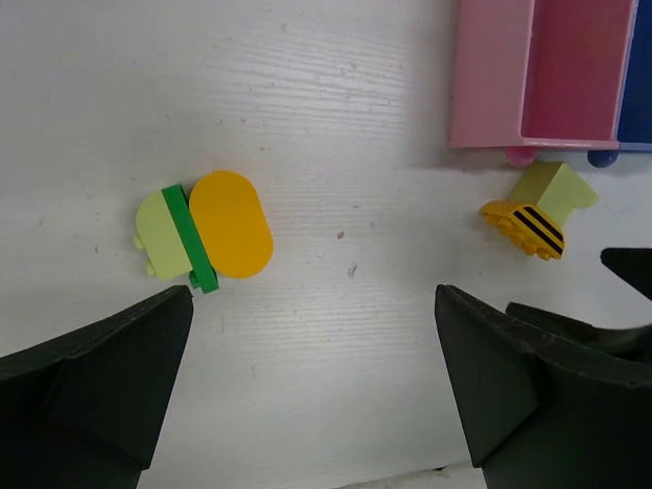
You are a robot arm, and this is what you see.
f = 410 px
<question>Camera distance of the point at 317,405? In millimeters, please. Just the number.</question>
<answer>308</answer>
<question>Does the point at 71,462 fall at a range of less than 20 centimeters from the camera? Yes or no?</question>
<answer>Yes</answer>
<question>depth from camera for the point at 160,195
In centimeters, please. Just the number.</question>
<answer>22.0</answer>
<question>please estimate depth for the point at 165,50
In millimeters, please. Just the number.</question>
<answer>235</answer>
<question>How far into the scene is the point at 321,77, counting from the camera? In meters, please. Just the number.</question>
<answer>0.265</answer>
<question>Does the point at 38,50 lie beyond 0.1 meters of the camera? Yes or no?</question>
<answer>Yes</answer>
